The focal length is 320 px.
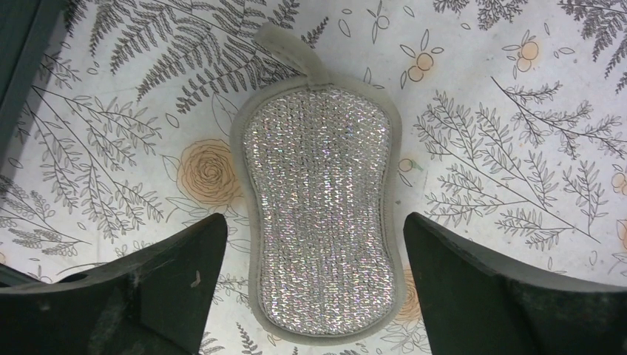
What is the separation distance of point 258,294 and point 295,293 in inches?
0.85

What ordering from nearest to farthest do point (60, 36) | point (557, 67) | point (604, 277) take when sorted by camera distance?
point (60, 36), point (557, 67), point (604, 277)

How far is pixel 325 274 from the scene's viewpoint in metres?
0.185

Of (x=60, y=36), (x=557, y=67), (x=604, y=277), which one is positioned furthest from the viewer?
(x=604, y=277)

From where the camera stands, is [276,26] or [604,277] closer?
[276,26]

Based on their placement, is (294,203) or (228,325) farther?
(228,325)

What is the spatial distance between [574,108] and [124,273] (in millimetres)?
239

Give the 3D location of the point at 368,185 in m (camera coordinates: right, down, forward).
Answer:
(0.030, 0.002, 0.186)

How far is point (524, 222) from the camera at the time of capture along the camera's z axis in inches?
8.05

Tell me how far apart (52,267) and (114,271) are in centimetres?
15.5

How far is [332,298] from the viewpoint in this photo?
0.186m

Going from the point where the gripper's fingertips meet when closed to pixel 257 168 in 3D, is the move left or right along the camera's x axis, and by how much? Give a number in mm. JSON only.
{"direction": "left", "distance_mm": 31}

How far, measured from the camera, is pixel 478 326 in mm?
82

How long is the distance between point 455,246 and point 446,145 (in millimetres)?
100

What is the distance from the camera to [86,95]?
168 mm

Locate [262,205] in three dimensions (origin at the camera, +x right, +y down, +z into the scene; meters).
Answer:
(-0.030, 0.014, 0.176)

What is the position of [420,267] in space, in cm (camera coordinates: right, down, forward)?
(4.2, 3.5, 13.0)

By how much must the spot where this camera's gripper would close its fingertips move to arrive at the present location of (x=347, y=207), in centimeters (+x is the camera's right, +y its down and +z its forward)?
(1.8, -0.3, 3.5)

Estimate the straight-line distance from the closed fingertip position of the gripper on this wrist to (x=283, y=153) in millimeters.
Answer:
44

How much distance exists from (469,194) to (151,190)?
0.625 ft

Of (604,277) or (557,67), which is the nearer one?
(557,67)

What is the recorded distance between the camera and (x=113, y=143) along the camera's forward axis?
175mm

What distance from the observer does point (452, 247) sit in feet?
0.333

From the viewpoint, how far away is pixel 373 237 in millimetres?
190

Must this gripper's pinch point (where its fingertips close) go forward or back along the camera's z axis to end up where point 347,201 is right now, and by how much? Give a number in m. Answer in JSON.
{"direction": "forward", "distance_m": 0.034}

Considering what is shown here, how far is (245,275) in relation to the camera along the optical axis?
7.87 inches

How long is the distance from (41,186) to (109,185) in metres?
0.037
